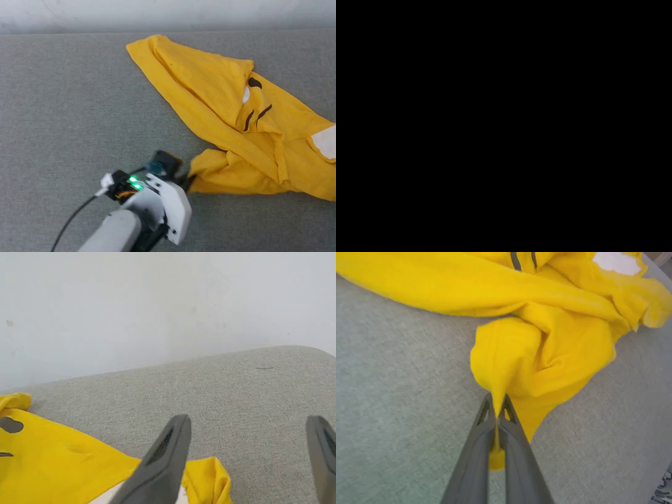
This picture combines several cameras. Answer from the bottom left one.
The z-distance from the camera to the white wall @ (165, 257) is 461 millimeters.
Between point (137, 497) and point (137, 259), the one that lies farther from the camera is point (137, 259).
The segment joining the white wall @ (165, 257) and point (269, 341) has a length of 221 millimeters.
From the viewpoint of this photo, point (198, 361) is 410 millimeters away.
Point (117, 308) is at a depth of 500 millimeters.
